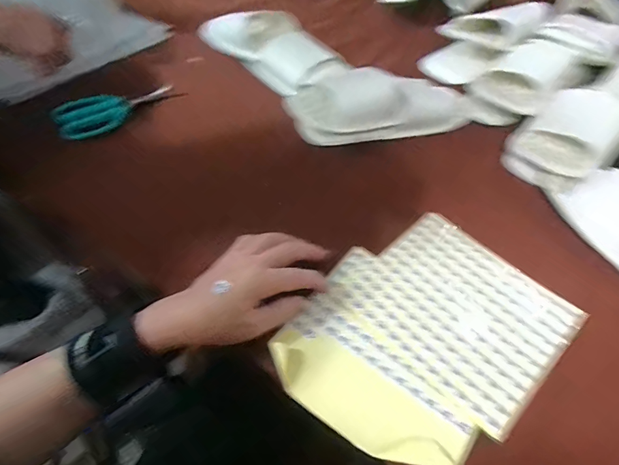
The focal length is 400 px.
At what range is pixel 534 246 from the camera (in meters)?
0.435

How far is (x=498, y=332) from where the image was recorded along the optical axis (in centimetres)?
35.4

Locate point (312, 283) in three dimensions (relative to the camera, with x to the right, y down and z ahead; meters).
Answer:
(0.003, 0.047, 0.370)

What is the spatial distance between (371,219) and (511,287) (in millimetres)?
178

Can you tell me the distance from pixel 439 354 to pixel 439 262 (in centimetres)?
10.0

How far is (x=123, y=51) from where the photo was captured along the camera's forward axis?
25.43 inches

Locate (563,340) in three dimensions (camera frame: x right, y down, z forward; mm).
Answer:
(224, 95, 349)

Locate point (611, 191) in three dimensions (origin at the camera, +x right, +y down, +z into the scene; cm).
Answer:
(32.7, -4.5, 42.8)

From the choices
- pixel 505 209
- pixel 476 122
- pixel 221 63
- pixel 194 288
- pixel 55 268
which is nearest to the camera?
pixel 194 288

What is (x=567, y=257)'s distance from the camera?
0.420 metres

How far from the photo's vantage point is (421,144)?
20.67 inches

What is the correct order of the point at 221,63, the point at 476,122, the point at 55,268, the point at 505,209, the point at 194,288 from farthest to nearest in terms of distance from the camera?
the point at 55,268
the point at 221,63
the point at 476,122
the point at 505,209
the point at 194,288

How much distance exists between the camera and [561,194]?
0.447 metres

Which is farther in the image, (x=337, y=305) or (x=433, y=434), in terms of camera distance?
(x=337, y=305)

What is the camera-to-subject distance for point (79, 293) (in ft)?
2.746

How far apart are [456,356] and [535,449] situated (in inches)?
3.34

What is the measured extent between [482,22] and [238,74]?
37.8 cm

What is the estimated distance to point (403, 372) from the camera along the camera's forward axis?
1.082 feet

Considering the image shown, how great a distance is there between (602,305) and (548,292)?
0.051 meters

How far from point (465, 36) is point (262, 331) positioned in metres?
0.536

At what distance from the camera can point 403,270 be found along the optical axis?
394 mm

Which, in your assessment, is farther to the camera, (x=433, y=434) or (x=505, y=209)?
(x=505, y=209)

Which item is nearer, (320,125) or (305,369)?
(305,369)
